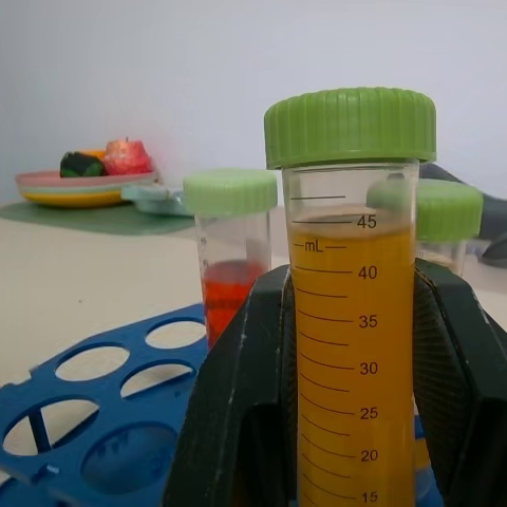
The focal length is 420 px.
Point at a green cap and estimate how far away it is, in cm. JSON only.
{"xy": [344, 124], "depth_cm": 6.9}
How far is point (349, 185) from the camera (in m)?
0.074
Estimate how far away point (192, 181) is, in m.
0.143
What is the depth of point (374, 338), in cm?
7.8
